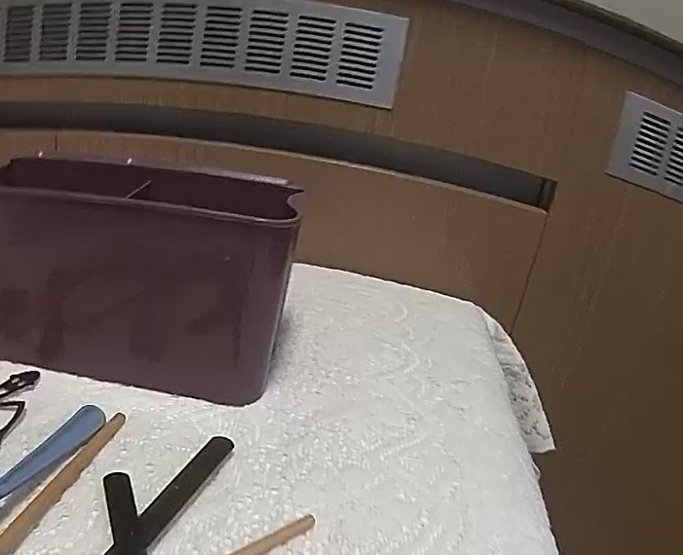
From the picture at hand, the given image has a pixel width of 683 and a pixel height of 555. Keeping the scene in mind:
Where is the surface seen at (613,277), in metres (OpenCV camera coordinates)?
(0.254, -0.011, 0.526)

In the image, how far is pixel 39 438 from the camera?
0.838 ft

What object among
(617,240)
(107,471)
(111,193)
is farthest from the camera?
(617,240)

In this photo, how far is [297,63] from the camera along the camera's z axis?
0.476 metres

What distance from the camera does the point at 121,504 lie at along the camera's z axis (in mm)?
223

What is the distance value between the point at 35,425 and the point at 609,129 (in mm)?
488

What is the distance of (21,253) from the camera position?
11.08 inches

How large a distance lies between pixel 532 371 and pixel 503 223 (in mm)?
153

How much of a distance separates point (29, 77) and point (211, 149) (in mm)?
187

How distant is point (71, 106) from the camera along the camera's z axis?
0.496 meters

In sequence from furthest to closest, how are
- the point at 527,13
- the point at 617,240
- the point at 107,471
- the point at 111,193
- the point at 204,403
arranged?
1. the point at 617,240
2. the point at 527,13
3. the point at 111,193
4. the point at 204,403
5. the point at 107,471

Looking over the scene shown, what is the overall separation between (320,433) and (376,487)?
0.046 meters

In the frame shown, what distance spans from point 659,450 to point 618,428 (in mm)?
68

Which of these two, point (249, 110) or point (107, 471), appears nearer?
point (107, 471)

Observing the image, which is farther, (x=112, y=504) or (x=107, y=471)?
(x=107, y=471)

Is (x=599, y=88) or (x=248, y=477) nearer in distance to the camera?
(x=248, y=477)

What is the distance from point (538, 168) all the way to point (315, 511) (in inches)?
14.44

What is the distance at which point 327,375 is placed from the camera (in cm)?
36.0

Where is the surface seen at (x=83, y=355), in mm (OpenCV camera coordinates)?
(-140, 38, 303)

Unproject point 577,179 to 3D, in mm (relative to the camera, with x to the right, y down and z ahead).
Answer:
(206, -94, 498)

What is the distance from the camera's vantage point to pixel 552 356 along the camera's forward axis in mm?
558

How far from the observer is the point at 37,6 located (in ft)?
1.486

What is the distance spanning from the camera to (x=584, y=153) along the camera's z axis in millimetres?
489
